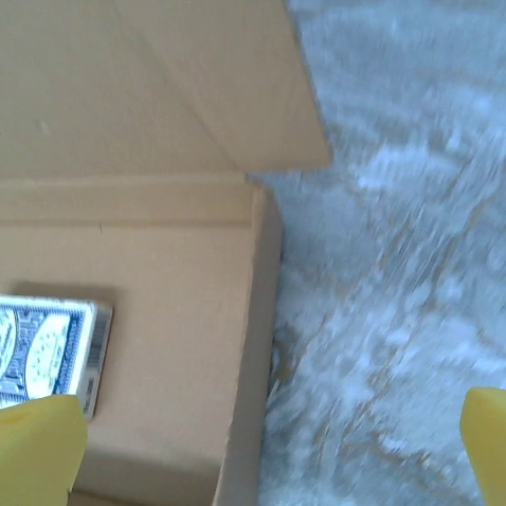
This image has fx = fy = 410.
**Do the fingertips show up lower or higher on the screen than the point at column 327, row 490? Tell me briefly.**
The fingertips are higher in the image.

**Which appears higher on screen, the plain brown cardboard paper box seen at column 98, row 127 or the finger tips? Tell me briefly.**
In the 2D image, the plain brown cardboard paper box seen at column 98, row 127 appears higher than the finger tips.

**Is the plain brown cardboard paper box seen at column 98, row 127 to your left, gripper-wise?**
Yes

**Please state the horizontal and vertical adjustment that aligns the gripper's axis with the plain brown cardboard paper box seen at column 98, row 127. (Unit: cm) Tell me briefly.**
The gripper should go 7 cm left and 5 cm up.

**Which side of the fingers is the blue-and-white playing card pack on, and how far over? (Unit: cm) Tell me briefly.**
I'd say 14 cm left.

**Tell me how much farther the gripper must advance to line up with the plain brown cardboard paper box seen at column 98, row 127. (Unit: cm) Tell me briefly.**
Roughly 11 cm.

